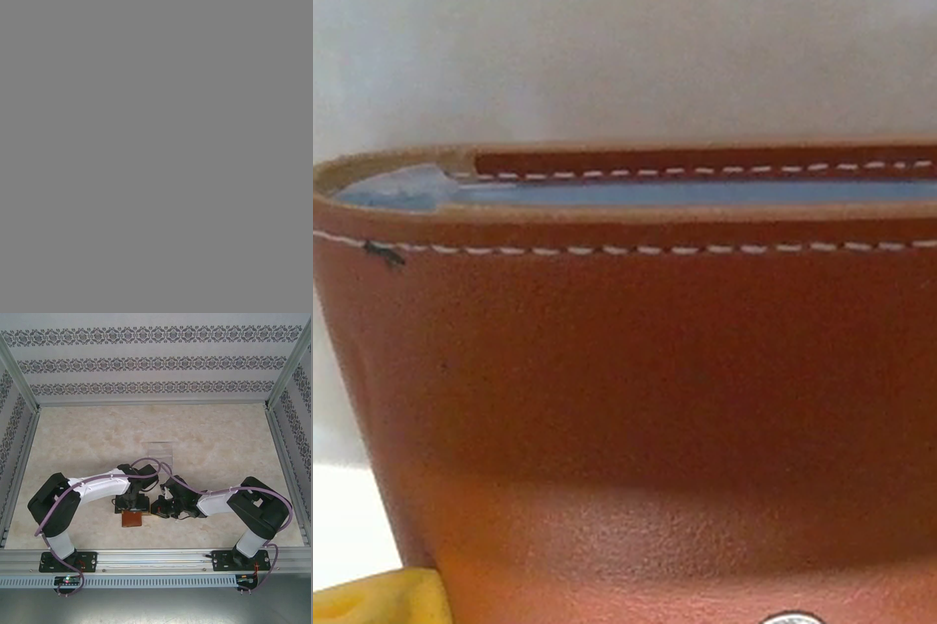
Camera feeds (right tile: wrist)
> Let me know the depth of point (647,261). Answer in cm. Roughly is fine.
It's about 7 centimeters away.
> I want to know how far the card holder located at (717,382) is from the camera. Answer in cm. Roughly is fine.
About 8 centimeters from the camera.
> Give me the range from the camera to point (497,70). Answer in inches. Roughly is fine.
Roughly 3 inches.
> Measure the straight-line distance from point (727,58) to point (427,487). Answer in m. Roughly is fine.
Roughly 0.06 meters in a straight line.
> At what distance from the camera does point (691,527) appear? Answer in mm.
Approximately 85 millimeters.
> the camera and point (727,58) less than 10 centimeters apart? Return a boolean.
true
